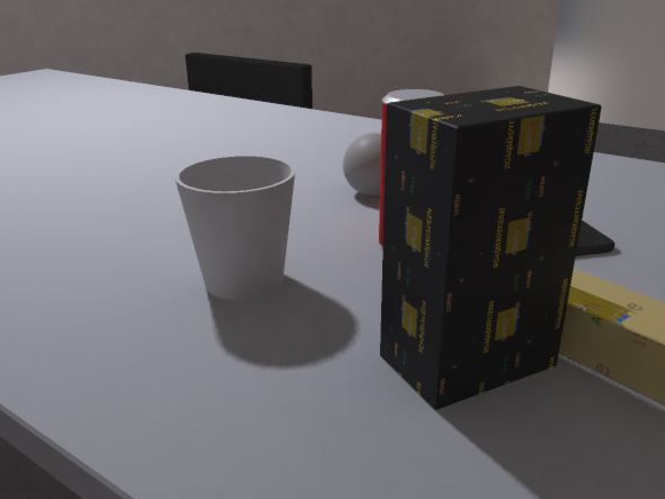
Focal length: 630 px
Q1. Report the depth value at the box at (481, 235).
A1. 32.4 centimetres

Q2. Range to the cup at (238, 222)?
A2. 44.1 centimetres

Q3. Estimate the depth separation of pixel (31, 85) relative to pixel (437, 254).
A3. 97.0 centimetres

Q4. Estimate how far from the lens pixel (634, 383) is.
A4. 37.6 centimetres

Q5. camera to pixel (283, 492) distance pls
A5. 30.7 centimetres

